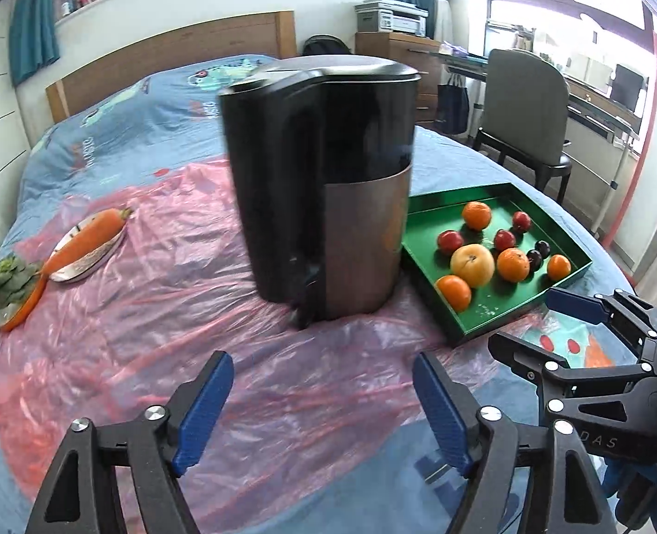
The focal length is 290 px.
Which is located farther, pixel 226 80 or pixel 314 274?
pixel 226 80

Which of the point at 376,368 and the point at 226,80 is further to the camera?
the point at 226,80

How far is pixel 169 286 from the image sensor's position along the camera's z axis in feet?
1.012

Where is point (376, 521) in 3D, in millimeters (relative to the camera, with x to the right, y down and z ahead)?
(39, 192, 149)

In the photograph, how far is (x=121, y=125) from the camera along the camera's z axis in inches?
30.78

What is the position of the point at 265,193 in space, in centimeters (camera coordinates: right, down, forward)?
(-3.2, -3.8, 13.8)

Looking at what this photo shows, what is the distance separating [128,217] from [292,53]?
62.07 inches

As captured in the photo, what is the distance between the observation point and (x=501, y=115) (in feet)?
3.082

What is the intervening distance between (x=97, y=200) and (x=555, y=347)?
2.771 ft

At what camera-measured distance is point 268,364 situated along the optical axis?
0.245 meters

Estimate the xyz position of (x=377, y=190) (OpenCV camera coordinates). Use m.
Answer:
(0.036, -0.056, 0.201)

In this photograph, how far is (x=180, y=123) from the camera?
858 millimetres

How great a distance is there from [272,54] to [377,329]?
1.772 metres

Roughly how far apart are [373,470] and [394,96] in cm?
26.9

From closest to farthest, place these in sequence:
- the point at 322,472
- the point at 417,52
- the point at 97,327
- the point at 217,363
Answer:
the point at 217,363 → the point at 322,472 → the point at 97,327 → the point at 417,52

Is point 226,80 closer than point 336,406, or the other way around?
point 336,406

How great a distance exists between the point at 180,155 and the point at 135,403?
2.085ft

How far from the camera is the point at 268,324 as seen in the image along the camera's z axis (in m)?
0.281

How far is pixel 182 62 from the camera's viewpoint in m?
1.135

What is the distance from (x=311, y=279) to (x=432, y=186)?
0.353 m

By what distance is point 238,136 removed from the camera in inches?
4.54

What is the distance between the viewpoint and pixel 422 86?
156.8 centimetres

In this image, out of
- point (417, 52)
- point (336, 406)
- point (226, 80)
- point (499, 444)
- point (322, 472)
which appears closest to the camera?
point (499, 444)
